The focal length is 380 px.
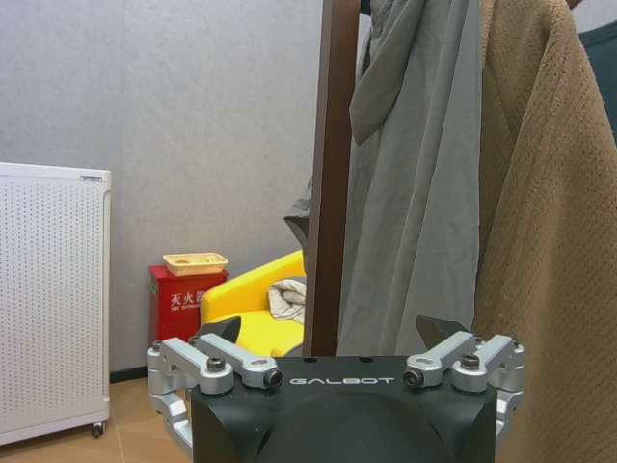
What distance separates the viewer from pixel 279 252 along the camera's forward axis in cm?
213.1

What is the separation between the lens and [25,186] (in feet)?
3.858

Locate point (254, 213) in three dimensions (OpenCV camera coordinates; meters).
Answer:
(-0.295, -0.124, 2.032)

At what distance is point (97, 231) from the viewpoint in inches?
51.58

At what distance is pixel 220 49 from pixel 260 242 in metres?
0.977

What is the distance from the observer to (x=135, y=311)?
1760mm

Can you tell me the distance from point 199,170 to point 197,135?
0.164m

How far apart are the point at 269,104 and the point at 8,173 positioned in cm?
121.0

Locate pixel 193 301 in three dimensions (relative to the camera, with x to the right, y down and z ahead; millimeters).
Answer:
(-529, 292, 1715)

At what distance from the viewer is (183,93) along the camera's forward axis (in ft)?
5.724

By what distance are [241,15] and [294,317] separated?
1468 millimetres

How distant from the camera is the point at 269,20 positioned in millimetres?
1922

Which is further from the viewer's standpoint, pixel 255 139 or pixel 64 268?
pixel 255 139

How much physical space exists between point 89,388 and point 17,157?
912mm

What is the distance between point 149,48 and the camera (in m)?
1.636

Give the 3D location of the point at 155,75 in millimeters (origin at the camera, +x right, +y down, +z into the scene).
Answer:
(-684, -713, 1669)

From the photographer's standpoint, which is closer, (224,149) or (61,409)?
(61,409)

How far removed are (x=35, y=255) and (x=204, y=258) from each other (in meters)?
0.715

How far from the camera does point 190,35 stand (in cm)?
171.9

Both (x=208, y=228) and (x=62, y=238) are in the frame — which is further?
(x=208, y=228)

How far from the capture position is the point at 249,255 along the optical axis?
6.688 feet
